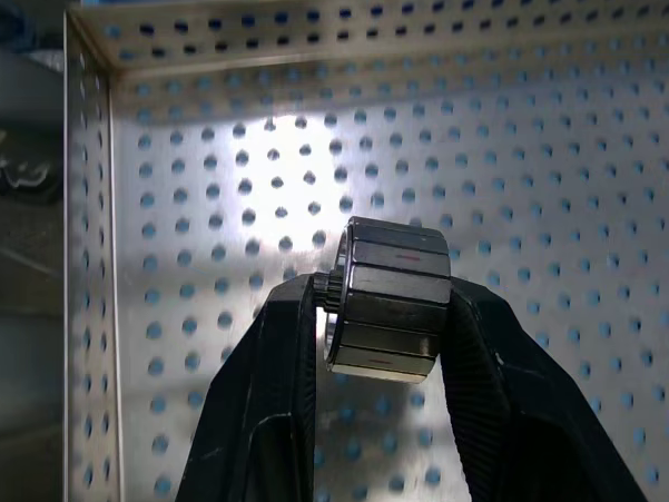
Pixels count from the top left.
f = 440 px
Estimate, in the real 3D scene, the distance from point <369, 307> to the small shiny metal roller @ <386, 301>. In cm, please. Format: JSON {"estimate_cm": 0.4}
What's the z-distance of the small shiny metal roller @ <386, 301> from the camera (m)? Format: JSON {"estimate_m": 0.087}
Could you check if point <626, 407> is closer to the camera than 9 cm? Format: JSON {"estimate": false}
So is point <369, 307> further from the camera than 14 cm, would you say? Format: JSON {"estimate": false}
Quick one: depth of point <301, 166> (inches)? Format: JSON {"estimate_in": 7.8}
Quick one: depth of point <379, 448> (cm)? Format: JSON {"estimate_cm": 17.1}
